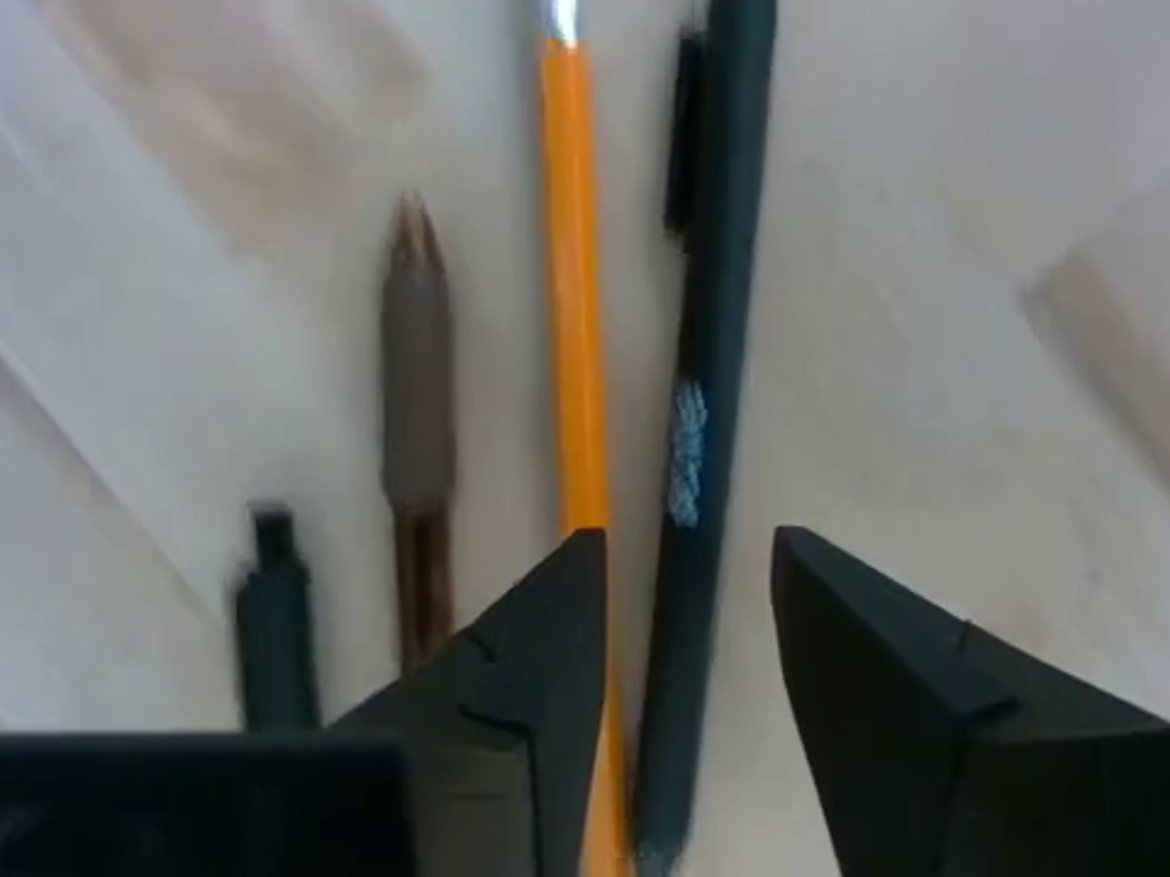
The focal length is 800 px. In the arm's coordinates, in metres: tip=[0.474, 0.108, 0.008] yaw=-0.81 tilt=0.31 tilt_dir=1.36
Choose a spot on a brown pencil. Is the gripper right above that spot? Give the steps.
Brown pencil: at (415, 388)
Where the gripper would land: (716, 555)
Offset right in the image ~ -0.047 m
Offset up in the image ~ 0.025 m
Image right, in the arm's axes = (cos(yaw), sin(yaw)) = (cos(-0.81), sin(-0.81)) = (0.689, -0.724)
Image up, in the arm's axes = (-sin(yaw), cos(yaw)) = (0.724, 0.689)
Move = offset right * image right + offset up * image up = -0.047 * (0.689, -0.724) + 0.025 * (0.724, 0.689) = (-0.014, 0.051) m
Target = tip + move = (0.474, 0.108) + (-0.014, 0.051) = (0.460, 0.159) m
Distance to move = sqrt((-0.014)**2 + 0.051**2) = 0.053 m
Lined up (within 0.02 m)? 0.053 >= 0.02, so no
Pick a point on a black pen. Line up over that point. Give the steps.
Black pen: at (693, 366)
Where the gripper would land: (716, 555)
Offset right in the image ~ -0.004 m
Offset up in the image ~ 0.029 m
Image right, in the arm's axes = (cos(yaw), sin(yaw)) = (cos(-0.81), sin(-0.81)) = (0.689, -0.724)
Image up, in the arm's axes = (-sin(yaw), cos(yaw)) = (0.724, 0.689)
Move = offset right * image right + offset up * image up = -0.004 * (0.689, -0.724) + 0.029 * (0.724, 0.689) = (0.018, 0.023) m
Target = tip + move = (0.474, 0.108) + (0.018, 0.023) = (0.492, 0.131) m
Distance to move = sqrt(0.018**2 + 0.023**2) = 0.029 m
Lined up before the move (within 0.02 m)? 0.029 >= 0.02, so no
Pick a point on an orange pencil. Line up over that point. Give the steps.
Orange pencil: at (564, 291)
Where the gripper would land: (716, 555)
Offset right in the image ~ -0.024 m
Offset up in the image ~ 0.040 m
Image right, in the arm's axes = (cos(yaw), sin(yaw)) = (cos(-0.81), sin(-0.81)) = (0.689, -0.724)
Image up, in the arm's axes = (-sin(yaw), cos(yaw)) = (0.724, 0.689)
Move = offset right * image right + offset up * image up = -0.024 * (0.689, -0.724) + 0.040 * (0.724, 0.689) = (0.012, 0.045) m
Target = tip + move = (0.474, 0.108) + (0.012, 0.045) = (0.486, 0.153) m
Distance to move = sqrt(0.012**2 + 0.045**2) = 0.047 m
Lined up before the move (within 0.02 m)? 0.047 >= 0.02, so no
